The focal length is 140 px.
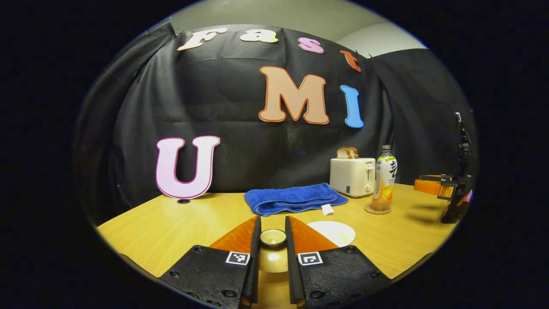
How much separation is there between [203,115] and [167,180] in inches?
15.23

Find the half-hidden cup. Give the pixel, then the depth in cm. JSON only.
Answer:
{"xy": [273, 238], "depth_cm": 10.3}

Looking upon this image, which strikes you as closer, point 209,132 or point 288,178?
point 209,132

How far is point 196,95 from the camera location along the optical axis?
539 millimetres

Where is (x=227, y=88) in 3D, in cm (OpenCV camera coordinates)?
(-23.6, -38.1, 55.9)

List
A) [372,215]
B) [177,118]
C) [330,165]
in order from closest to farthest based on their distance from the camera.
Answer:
[372,215] → [177,118] → [330,165]

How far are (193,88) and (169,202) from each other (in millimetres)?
617

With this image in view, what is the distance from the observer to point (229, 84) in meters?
0.557

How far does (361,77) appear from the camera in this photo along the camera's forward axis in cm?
76.3

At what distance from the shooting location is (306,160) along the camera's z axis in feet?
2.310

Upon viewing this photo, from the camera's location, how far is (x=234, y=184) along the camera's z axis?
2.090 ft

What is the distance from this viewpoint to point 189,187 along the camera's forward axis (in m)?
0.489

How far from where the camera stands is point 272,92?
0.569m

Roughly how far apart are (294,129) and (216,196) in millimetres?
507

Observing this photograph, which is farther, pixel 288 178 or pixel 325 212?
pixel 288 178

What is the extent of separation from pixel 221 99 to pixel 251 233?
0.651 metres

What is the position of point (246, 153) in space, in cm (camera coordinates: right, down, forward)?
(-13.9, -2.0, 63.3)

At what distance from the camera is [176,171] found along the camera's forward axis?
53.6 cm
